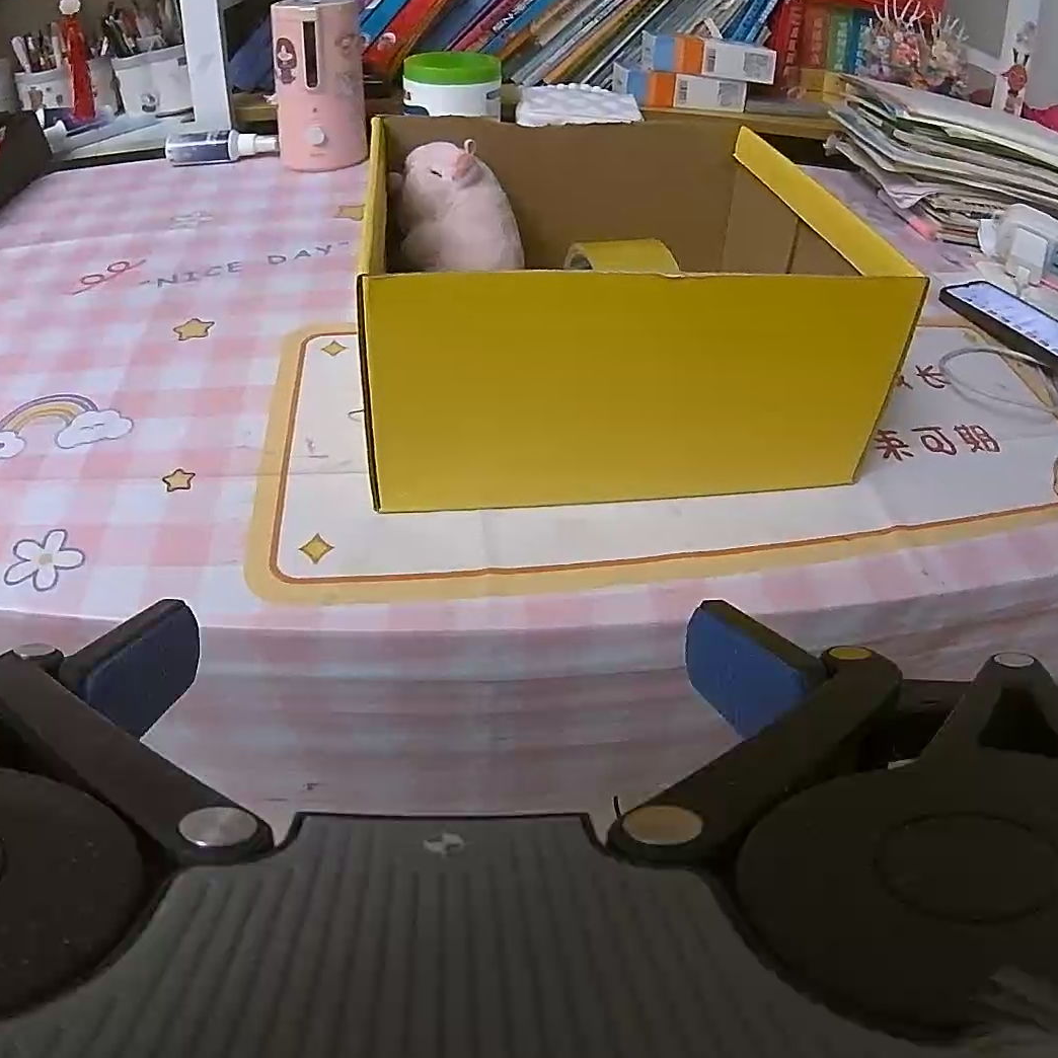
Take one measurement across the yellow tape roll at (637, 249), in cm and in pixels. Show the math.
Physical size ≈ 5.2 cm
Opposite edges: (568, 253), (672, 257)
Size in the image = √((672 − 568)² + (257 − 253)²) = 104 px
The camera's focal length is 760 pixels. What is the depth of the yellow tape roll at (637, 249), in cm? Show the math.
Distance from the camera = focal length × physical size ÷ size in the image = 760 × 5.2 ÷ 104 = 38.0 cm
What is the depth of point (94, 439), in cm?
37.7
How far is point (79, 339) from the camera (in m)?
0.46
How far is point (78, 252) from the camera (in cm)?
56.5
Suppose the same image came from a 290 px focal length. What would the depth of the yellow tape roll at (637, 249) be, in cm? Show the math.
Distance from the camera = focal length × physical size ÷ size in the image = 290 × 5.2 ÷ 104 = 14.5 cm
